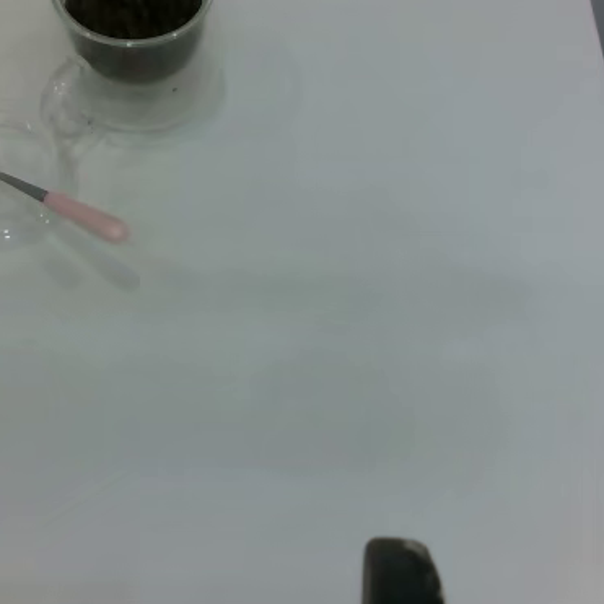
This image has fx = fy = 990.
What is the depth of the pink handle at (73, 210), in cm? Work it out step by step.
True size ≈ 5.1 cm
Edges: (45, 196), (125, 236)
Size in pixels = √((125 - 45)² + (236 - 196)²) = 89 px
Distance = focal length · true size / size in pixels = 990 · 5.1 / 89 = 56.7 cm
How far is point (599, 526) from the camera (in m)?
0.471
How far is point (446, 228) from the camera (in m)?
0.549
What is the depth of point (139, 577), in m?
0.451
